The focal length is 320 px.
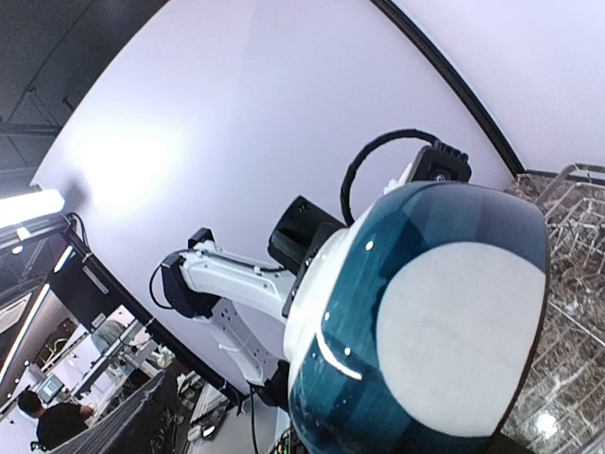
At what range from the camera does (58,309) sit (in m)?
4.04

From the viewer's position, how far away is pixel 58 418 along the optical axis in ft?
5.72

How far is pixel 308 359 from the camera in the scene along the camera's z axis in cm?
8.1

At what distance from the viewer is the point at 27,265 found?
3.59 metres

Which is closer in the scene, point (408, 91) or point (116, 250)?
point (408, 91)

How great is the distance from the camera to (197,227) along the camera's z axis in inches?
30.51

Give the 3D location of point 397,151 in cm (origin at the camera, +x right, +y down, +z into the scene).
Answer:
(24.6, -18.0, 72.9)

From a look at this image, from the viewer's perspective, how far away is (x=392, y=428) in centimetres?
6.1

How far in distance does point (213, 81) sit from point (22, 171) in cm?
348.4

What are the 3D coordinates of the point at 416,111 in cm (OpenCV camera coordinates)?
(29.4, -28.0, 70.8)

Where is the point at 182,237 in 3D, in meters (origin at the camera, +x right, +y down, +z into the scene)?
(-0.278, 0.026, 0.781)

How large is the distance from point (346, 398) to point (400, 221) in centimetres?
4.7

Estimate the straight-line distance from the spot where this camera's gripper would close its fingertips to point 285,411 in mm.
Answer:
691

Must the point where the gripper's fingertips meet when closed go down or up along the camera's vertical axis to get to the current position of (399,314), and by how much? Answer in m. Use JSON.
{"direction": "up", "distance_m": 0.032}

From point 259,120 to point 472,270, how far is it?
0.71 meters

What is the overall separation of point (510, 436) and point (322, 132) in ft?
2.22

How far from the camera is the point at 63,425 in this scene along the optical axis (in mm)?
1759

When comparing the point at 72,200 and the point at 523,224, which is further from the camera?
the point at 72,200

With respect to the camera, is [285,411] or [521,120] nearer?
[521,120]

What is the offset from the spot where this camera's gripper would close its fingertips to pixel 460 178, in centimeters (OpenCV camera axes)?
(10.5, -8.3, 9.0)

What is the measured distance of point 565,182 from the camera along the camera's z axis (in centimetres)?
50.0

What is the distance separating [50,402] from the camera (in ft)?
7.78

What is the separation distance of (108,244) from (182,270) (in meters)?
0.51

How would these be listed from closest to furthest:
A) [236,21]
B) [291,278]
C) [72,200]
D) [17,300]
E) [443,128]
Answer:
[291,278], [236,21], [443,128], [72,200], [17,300]

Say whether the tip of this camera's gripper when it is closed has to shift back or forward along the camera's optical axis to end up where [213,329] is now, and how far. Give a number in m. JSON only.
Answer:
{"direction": "forward", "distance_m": 0.418}

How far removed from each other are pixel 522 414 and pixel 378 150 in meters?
0.61

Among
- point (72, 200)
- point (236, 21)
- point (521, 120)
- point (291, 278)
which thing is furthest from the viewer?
point (72, 200)
